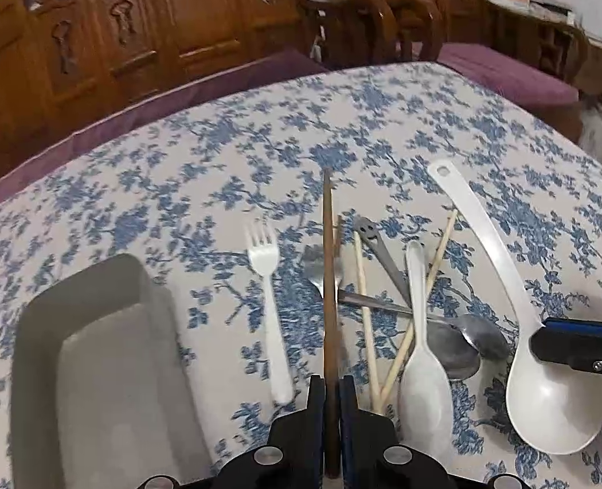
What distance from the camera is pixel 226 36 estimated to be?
1.018 m

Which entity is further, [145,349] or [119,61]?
[119,61]

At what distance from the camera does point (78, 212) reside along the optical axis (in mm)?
388

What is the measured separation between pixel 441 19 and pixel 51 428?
0.936 meters

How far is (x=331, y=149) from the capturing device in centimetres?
39.0

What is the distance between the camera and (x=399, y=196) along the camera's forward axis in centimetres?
32.1

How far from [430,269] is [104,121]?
42.53 inches

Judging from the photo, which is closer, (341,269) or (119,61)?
(341,269)

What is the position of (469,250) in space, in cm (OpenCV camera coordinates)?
(13.7, 0.1, 26.5)

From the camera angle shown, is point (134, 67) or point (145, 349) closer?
point (145, 349)

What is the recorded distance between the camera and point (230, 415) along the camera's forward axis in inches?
7.65

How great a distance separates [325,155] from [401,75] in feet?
1.045

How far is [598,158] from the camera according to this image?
3.993 ft

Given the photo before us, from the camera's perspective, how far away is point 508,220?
28.6 cm

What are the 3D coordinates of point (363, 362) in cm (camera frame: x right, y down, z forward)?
(3.9, 7.4, 21.1)

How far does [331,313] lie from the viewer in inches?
6.28

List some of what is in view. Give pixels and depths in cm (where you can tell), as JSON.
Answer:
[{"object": "white plastic fork", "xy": [270, 305], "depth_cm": 24.2}, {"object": "small white spoon", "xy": [423, 368], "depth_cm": 18.3}, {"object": "dark brown chopstick", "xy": [328, 276]}, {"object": "bench", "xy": [508, 75], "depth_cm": 83.8}]

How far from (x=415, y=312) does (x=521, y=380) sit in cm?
8.5
